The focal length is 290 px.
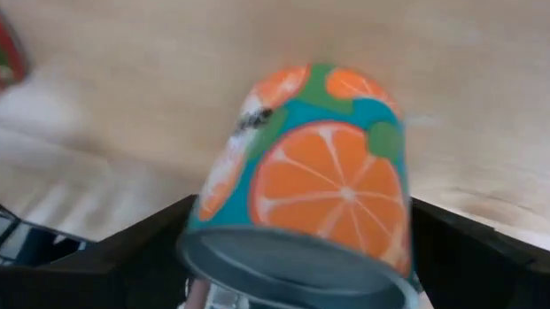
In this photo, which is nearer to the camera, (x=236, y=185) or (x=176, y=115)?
(x=236, y=185)

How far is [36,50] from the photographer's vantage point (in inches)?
4.53

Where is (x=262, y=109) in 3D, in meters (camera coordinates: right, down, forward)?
(-0.004, -0.013, 0.082)

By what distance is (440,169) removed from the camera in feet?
0.367

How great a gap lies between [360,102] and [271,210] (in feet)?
0.129

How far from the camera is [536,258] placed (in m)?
0.061

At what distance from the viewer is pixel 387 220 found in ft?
0.215

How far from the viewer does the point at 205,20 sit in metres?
0.089

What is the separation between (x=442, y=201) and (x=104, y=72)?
0.496ft

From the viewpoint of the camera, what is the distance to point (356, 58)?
0.086m

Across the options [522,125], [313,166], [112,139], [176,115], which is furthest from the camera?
[112,139]

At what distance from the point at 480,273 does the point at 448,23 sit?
0.206 feet

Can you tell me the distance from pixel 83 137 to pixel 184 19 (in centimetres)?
10.5

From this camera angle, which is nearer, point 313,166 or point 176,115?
point 313,166

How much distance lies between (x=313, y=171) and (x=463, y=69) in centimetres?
5.5

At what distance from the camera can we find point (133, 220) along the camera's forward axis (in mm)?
227

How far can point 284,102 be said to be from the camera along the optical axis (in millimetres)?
80

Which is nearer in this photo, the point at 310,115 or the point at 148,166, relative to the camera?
the point at 310,115

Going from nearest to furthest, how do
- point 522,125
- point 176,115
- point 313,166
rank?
point 313,166
point 522,125
point 176,115

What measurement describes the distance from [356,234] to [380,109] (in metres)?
0.038

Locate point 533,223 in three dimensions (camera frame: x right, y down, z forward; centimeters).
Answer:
(11.0, 2.9, 12.2)

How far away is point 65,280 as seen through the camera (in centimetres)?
4.6

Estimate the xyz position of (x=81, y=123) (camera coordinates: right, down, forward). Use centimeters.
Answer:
(-9.9, -1.6, 14.6)
